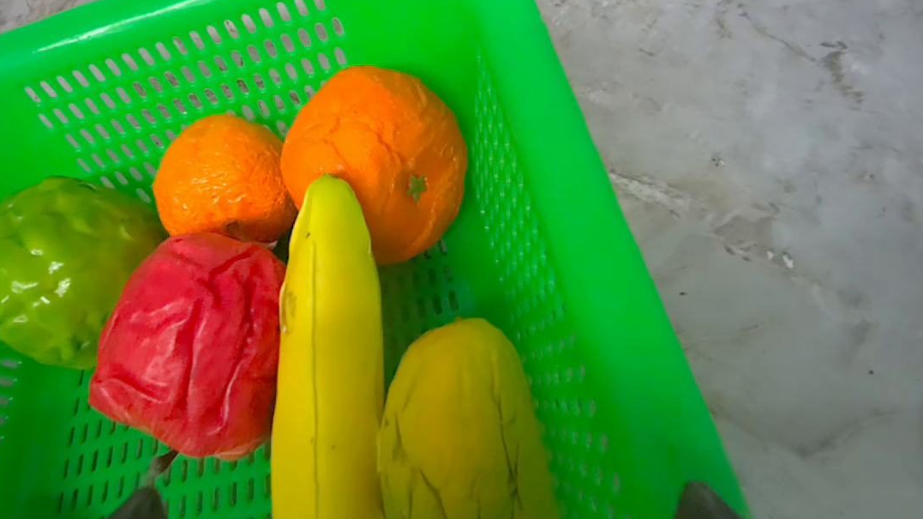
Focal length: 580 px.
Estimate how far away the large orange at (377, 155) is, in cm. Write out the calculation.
True size ≈ 6.8 cm
Edge pixels: (306, 104), (457, 212)
Size in the image = √((457 - 306)² + (212 - 104)²) = 186 px
Distance = focal length × true size / size in the image = 580 × 6.8 / 186 = 21.2 cm
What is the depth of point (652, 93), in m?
0.264
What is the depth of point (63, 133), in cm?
24.7
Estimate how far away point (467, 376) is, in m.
0.167
